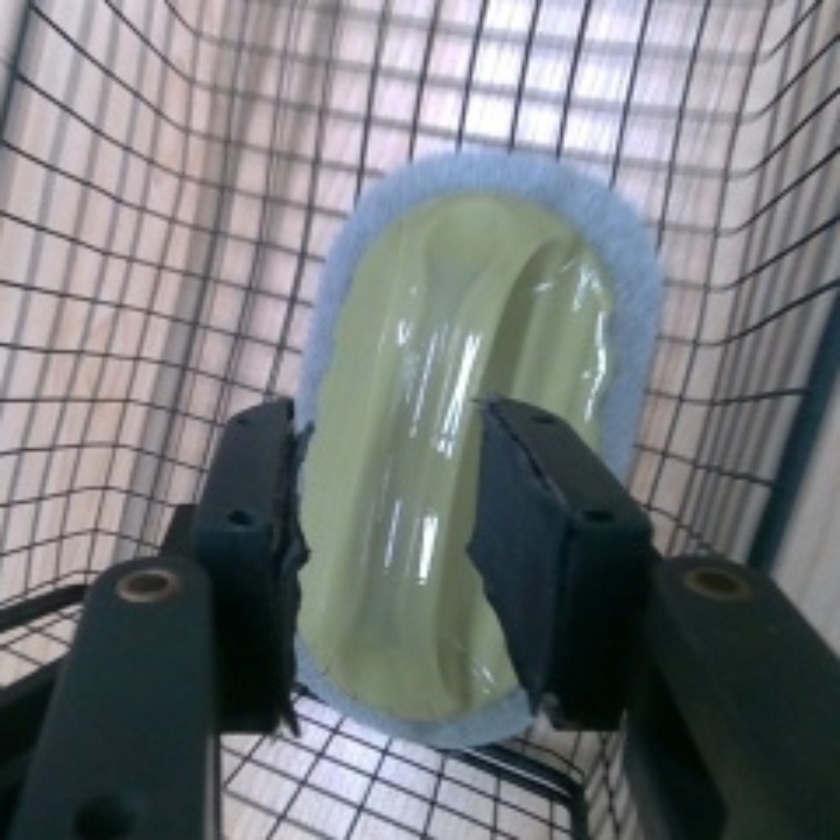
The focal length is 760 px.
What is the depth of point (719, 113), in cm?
17.5
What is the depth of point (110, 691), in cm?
5.9
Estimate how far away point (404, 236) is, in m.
0.163
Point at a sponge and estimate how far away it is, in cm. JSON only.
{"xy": [488, 292], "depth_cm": 14.9}
